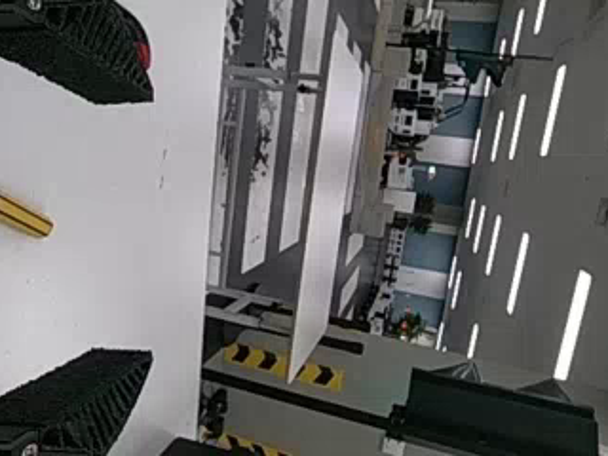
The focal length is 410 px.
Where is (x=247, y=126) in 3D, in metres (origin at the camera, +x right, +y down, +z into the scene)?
(-0.335, -0.610, 2.469)

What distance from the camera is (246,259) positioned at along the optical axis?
9.244ft

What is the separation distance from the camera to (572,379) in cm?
379.8

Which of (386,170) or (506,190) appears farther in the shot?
(386,170)

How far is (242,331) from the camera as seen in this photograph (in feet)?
9.408

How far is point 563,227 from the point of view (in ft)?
15.307

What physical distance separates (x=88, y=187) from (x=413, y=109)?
8.772 metres

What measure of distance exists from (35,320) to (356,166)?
6.303 meters

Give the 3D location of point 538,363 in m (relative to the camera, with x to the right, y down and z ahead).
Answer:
(2.696, 1.563, 4.681)

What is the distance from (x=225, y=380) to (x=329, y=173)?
42.87 inches

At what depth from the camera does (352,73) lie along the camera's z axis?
156.1 centimetres

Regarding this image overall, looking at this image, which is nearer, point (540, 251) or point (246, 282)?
point (246, 282)

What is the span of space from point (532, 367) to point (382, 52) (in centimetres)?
473.8

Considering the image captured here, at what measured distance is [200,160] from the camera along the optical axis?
634 millimetres

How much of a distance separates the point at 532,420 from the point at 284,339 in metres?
1.562

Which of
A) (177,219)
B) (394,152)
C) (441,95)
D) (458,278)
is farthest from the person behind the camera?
(458,278)

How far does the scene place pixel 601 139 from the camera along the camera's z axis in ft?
13.288

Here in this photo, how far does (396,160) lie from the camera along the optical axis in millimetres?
8659

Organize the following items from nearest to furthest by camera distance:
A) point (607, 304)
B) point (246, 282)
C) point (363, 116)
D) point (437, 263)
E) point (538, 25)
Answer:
point (246, 282), point (607, 304), point (363, 116), point (538, 25), point (437, 263)

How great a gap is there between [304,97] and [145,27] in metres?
3.074

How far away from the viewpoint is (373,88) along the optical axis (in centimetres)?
650.4

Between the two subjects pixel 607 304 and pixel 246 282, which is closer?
pixel 246 282

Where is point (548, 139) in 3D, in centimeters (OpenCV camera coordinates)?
(340.2, -123.5, 566.6)
